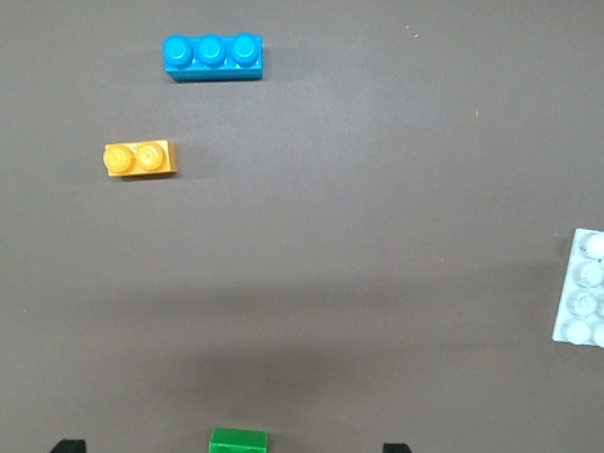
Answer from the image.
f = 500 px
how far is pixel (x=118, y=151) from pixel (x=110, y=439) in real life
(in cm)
~33.2cm
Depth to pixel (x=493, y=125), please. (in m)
Estimated at 0.551m.
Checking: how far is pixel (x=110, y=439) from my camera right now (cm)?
55.5cm from the camera.
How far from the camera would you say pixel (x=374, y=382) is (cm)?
Pixel (x=374, y=382) sits about 56.8cm away.
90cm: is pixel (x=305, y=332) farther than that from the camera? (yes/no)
no
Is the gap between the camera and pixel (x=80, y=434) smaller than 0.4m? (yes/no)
no
